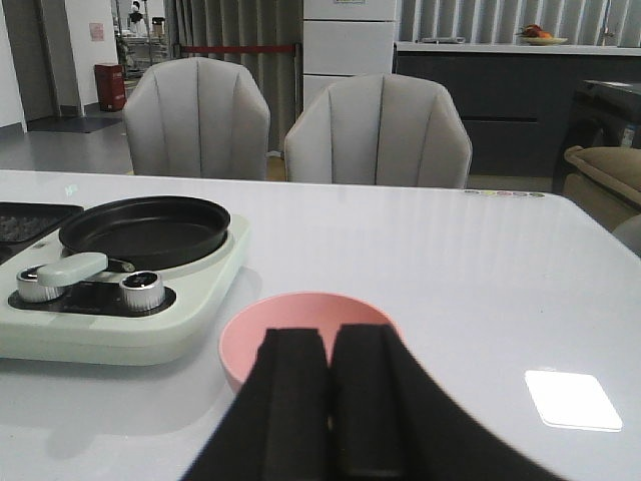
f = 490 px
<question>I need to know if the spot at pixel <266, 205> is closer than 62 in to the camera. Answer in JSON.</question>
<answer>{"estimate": true}</answer>
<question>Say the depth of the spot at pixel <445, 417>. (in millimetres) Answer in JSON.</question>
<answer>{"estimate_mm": 76}</answer>
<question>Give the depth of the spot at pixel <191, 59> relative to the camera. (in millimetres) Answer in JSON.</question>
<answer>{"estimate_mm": 1756}</answer>
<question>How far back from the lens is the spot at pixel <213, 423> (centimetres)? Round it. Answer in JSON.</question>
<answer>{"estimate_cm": 36}</answer>
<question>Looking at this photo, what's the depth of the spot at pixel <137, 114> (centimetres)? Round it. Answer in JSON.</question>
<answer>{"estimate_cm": 163}</answer>
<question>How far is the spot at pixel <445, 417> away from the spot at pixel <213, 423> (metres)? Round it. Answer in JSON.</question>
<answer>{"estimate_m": 0.32}</answer>
